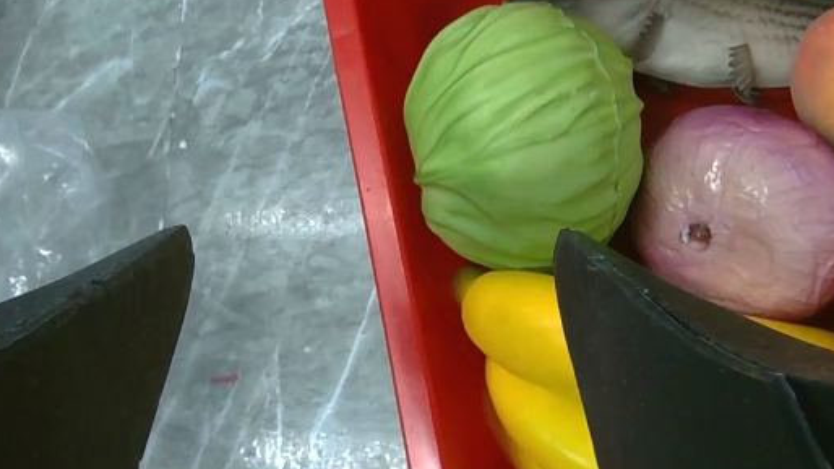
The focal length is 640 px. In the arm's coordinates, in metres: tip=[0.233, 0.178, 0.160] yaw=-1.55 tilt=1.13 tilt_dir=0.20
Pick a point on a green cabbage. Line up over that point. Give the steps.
Green cabbage: pixel (521, 103)
Where the gripper would land: (474, 272)
Gap right in the image ≈ 0.028 m
Gap up in the image ≈ 0.047 m
Image right, in the arm's axes = (cos(yaw), sin(yaw)) = (cos(-1.55), sin(-1.55)) = (0.021, -1.000)
Image up, in the arm's axes = (-sin(yaw), cos(yaw)) = (1.000, 0.021)
Move = gap right * image right + gap up * image up = 0.028 * (0.021, -1.000) + 0.047 * (1.000, 0.021) = (0.048, -0.027) m
New position = tip + move = (0.233, 0.178) + (0.048, -0.027) = (0.281, 0.151) m
Length of the move = sqrt(0.048^2 + (-0.027)^2) = 0.055 m
Lined up before moving (within 0.02 m)? 0.055 >= 0.02, so no
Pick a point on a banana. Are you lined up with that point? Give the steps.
Banana: pixel (511, 310)
Where the gripper would land: (474, 272)
Gap right in the image ≈ 0.019 m
Gap up in the image ≈ -0.014 m
Image right, in the arm's axes = (cos(yaw), sin(yaw)) = (cos(-1.55), sin(-1.55)) = (0.021, -1.000)
Image up, in the arm's axes = (-sin(yaw), cos(yaw)) = (1.000, 0.021)
Move = gap right * image right + gap up * image up = 0.019 * (0.021, -1.000) + (-0.014) * (1.000, 0.021) = (-0.014, -0.019) m
New position = tip + move = (0.233, 0.178) + (-0.014, -0.019) = (0.219, 0.159) m
Length of the move = sqrt((-0.014)^2 + (-0.019)^2) = 0.024 m
Lined up (within 0.02 m)? 0.024 >= 0.02, so no
